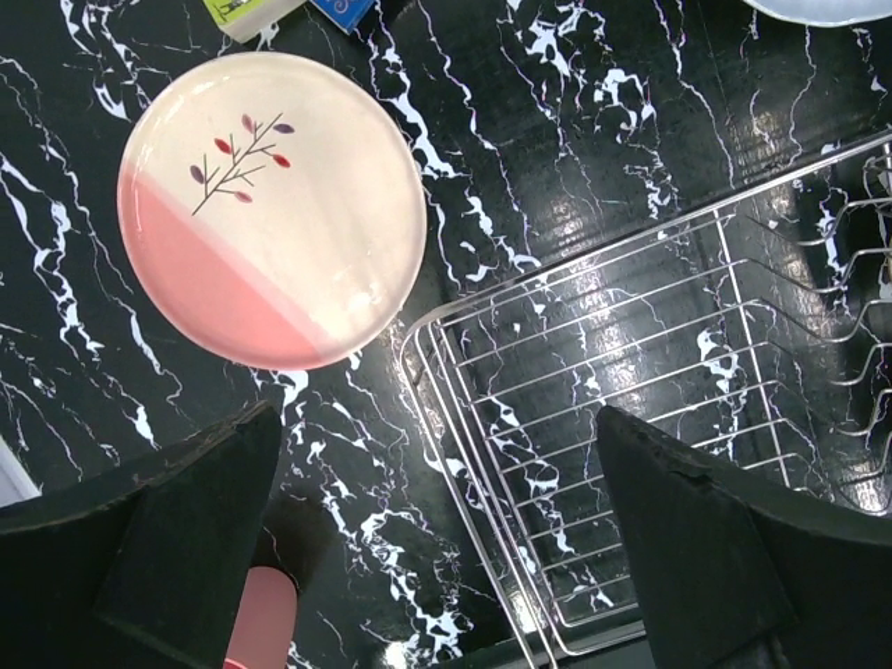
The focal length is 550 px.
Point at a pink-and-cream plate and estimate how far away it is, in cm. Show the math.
Pixel: (271, 195)
Opposite edges: (158, 96), (385, 324)
Apparent size = √((385 − 158)² + (324 − 96)²) = 322 px
Real size ≈ 20.8 cm
Depth = focal length × real size ÷ apparent size = 550 × 20.8 ÷ 322 = 35.5 cm
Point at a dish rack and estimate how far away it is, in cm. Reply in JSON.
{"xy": [732, 324], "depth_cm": 39.1}
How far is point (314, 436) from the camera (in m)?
0.421
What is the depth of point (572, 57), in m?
0.348
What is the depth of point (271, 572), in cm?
43.4
